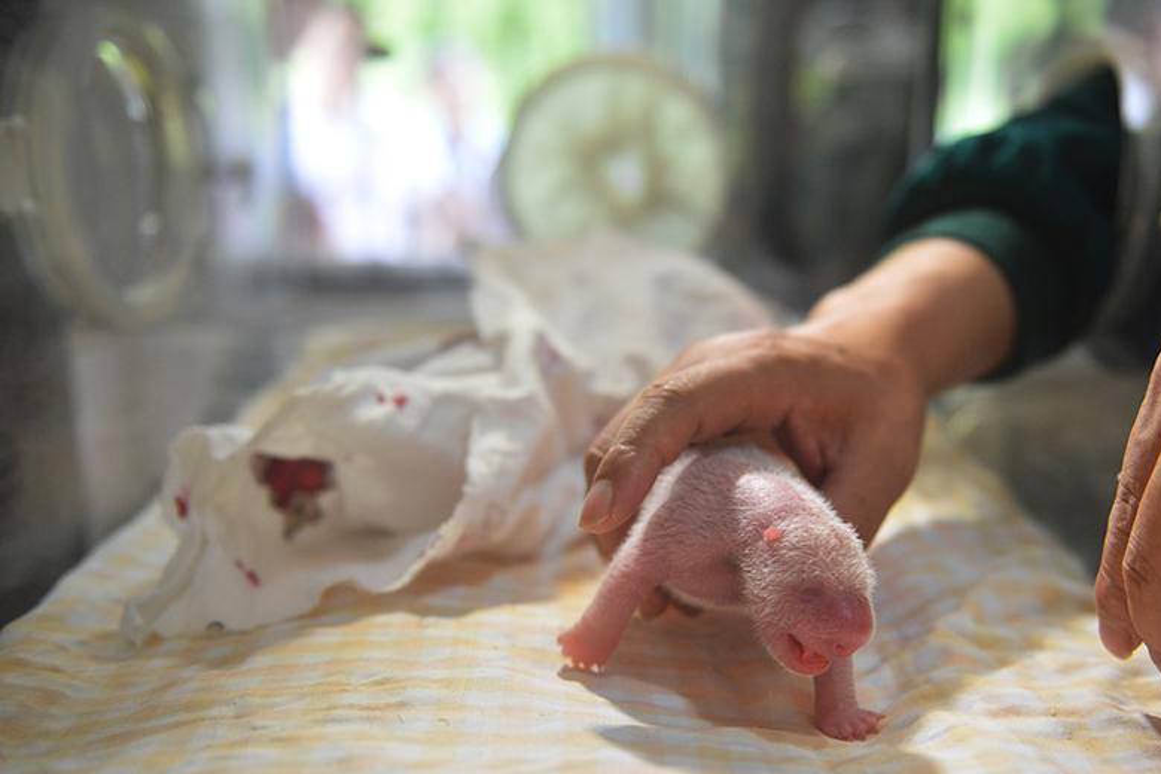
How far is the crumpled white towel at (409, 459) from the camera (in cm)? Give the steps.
Opposite edges: (129, 634), (726, 273)
Physical size: about 25.9 cm
Size in the image = sqrt((726 - 129)^2 + (634 - 273)^2) = 698 px
Focal length: about 1540 px
Distance = focal length * physical size / size in the image = 1540 * 25.9 / 698 = 57.1 cm
